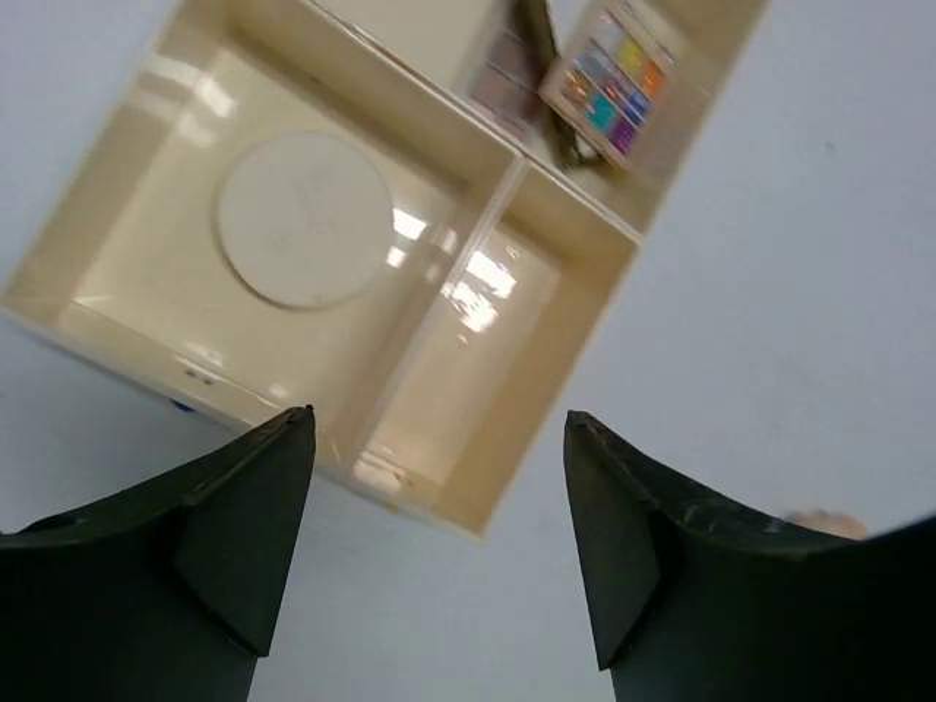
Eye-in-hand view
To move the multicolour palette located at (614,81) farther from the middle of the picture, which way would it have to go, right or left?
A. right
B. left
A. right

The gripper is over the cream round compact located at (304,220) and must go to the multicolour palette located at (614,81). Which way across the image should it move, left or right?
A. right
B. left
A. right

